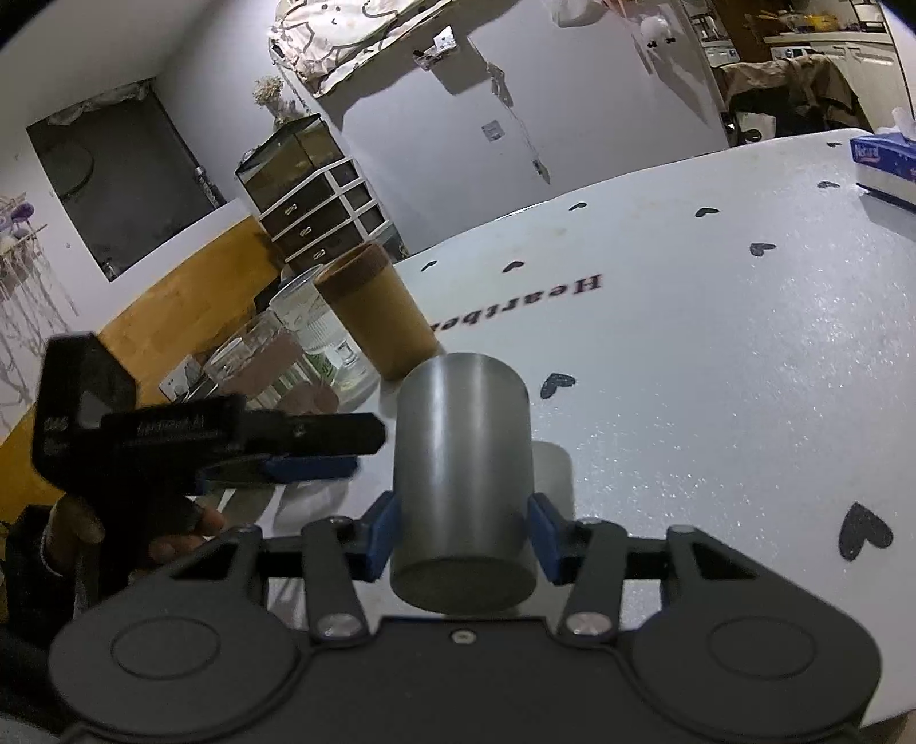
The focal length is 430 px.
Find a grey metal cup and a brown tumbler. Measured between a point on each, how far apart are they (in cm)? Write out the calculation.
Grey metal cup: pixel (464, 481), depth ~ 12.5 cm
Brown tumbler: pixel (375, 312), depth ~ 36.3 cm
Gap in the image plane ~ 12.8 cm
Depth gap = 36.3 - 12.5 = 23.8 cm
Distance = sqrt(gap in the image plane**2 + depth gap**2) = sqrt(12.8**2 + 23.8**2) = 27.0 cm
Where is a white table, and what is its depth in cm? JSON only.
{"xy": [716, 401], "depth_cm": 19.8}
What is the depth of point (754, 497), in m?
0.150
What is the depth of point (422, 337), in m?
0.394
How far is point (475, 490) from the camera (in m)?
0.123
